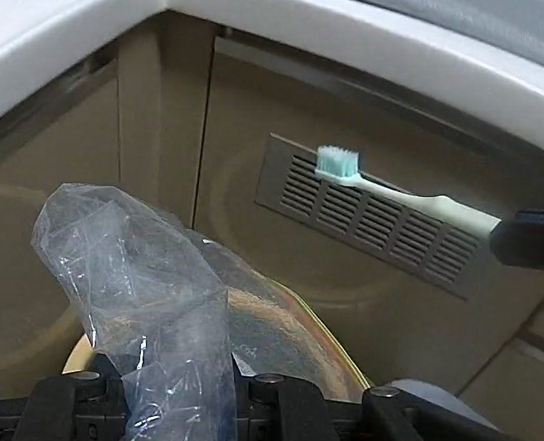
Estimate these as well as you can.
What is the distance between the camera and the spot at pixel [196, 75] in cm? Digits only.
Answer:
46.3
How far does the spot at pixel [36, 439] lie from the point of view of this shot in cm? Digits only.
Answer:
7.3
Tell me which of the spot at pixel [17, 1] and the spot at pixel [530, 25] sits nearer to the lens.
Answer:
spot at pixel [17, 1]
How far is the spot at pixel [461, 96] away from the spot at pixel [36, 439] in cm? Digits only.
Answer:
35.4
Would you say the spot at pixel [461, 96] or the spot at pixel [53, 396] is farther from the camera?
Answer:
spot at pixel [461, 96]
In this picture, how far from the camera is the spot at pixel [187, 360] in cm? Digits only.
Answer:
12.5
